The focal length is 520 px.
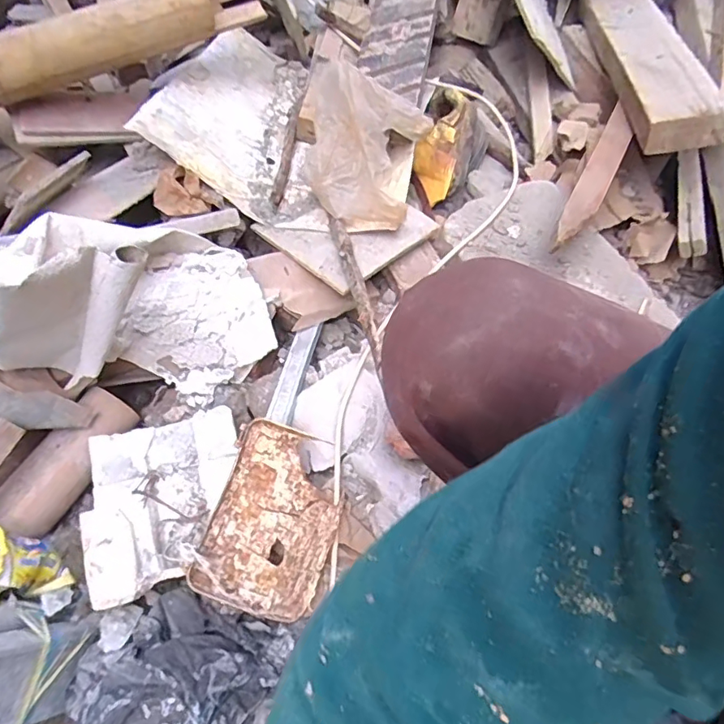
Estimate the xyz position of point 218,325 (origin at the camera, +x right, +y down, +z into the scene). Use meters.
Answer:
(-0.180, -0.045, 0.653)

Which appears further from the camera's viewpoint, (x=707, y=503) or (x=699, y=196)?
(x=699, y=196)

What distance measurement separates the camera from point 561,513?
15.1 centimetres

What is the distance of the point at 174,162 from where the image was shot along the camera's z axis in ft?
2.342

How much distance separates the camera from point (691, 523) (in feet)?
0.420

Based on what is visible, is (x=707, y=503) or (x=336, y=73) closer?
(x=707, y=503)

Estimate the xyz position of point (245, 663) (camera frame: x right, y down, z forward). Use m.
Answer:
(-0.115, 0.297, 0.513)

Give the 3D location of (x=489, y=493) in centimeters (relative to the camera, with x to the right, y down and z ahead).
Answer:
(4.2, 4.4, 17.2)

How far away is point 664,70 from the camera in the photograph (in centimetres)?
70.7

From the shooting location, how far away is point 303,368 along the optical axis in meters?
0.673

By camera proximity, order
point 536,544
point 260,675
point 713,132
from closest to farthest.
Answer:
1. point 536,544
2. point 260,675
3. point 713,132

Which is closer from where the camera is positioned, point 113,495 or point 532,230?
point 113,495

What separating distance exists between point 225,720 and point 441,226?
0.647m

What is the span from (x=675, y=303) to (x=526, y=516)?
0.715m

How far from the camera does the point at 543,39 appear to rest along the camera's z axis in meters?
0.856

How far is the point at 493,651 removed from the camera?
0.513 feet

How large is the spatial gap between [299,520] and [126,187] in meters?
0.488

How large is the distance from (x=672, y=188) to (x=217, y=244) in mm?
645

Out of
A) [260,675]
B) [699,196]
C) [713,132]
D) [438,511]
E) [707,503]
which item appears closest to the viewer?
[707,503]

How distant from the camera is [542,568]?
151 mm

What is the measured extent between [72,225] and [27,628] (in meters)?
0.385

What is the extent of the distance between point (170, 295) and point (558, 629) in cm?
59.1

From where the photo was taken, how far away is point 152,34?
719 mm
